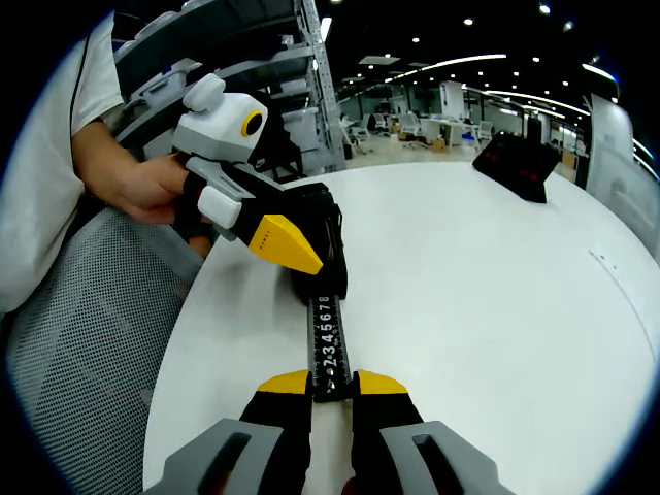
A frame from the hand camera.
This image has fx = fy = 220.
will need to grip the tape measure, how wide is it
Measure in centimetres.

around 2.1 centimeters

